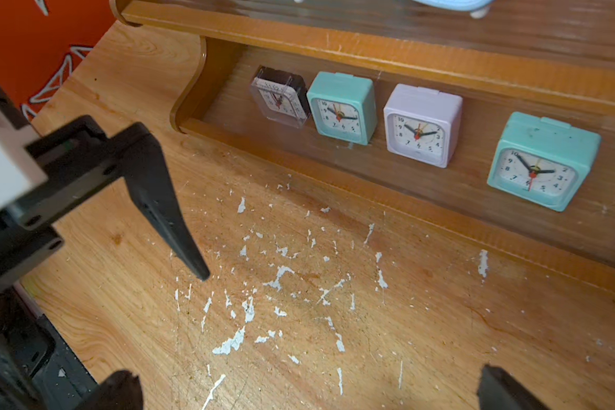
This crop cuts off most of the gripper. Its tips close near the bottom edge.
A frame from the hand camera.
<question>how much left or right till im lined up with the teal clock seen at [546, 152]
Tell me briefly.</question>
<answer>Maybe 0.171 m to the right.</answer>
<question>Along the line the hand is pointing, how far ahead of the fingertips does the teal clock seen at [546, 152] lie? Tell me briefly.</question>
<answer>0.177 m in the pointing direction.</answer>
